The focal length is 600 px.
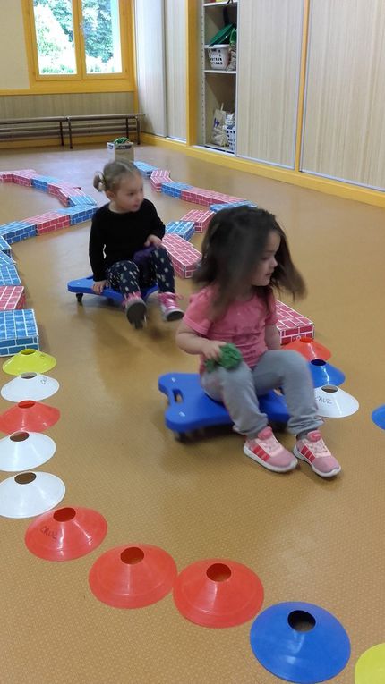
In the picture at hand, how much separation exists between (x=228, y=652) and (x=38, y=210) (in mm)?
3962

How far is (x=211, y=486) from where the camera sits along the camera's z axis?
1518mm

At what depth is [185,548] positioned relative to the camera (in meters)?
1.32

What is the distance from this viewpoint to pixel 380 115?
440 centimetres

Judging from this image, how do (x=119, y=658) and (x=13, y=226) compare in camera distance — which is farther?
(x=13, y=226)

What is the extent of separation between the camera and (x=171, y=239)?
3375 mm

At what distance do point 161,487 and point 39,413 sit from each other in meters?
0.50

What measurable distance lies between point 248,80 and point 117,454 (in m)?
5.15

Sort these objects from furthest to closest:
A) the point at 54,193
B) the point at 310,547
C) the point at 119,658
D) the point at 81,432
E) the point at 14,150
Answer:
the point at 14,150, the point at 54,193, the point at 81,432, the point at 310,547, the point at 119,658

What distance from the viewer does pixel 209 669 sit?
3.44 feet

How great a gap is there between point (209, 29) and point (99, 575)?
6.80m

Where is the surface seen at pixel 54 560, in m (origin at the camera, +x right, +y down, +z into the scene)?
(-0.30, 0.47, 1.29)

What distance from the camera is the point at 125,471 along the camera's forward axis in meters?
1.58

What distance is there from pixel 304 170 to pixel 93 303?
3.24 m

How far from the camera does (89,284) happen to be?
269 cm

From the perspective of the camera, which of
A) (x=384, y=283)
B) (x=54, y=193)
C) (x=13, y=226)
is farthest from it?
(x=54, y=193)

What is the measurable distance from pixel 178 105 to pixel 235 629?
7.18m

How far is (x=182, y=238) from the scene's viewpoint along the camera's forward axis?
3.46 m

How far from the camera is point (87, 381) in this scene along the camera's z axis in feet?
6.76

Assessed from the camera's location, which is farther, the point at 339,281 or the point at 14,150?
the point at 14,150

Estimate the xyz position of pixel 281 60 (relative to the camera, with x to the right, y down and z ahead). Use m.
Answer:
(0.79, -2.50, 5.33)

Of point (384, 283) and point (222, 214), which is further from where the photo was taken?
point (384, 283)

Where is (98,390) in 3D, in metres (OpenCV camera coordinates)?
(-0.31, 0.16, 2.00)
